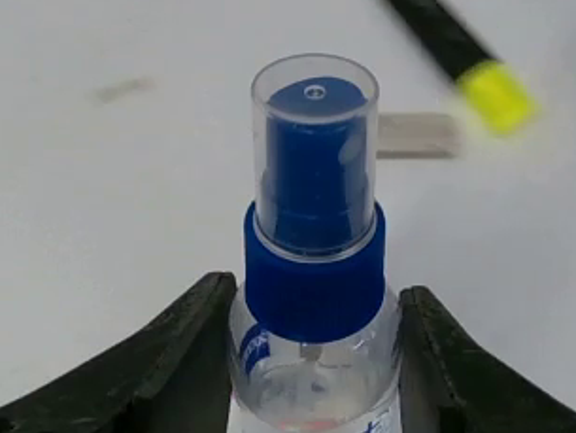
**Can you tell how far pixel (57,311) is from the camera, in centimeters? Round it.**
32 cm

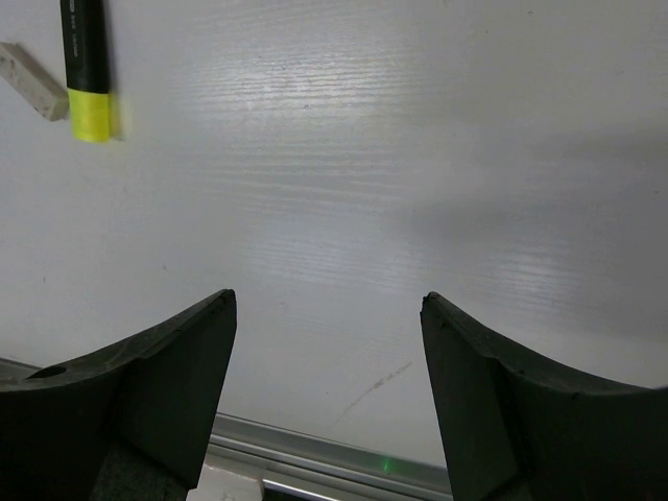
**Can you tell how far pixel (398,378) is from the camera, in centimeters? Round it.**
28 cm

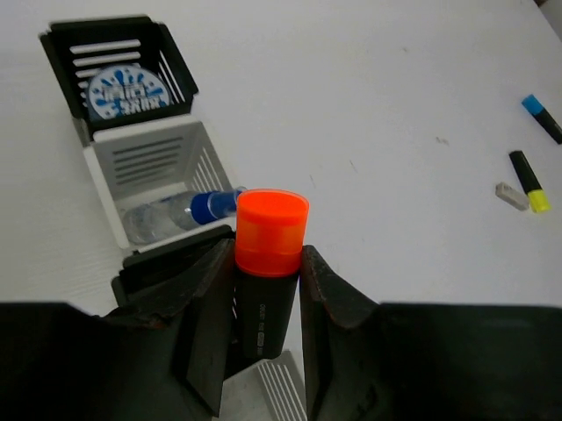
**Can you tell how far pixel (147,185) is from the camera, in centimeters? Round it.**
31 cm

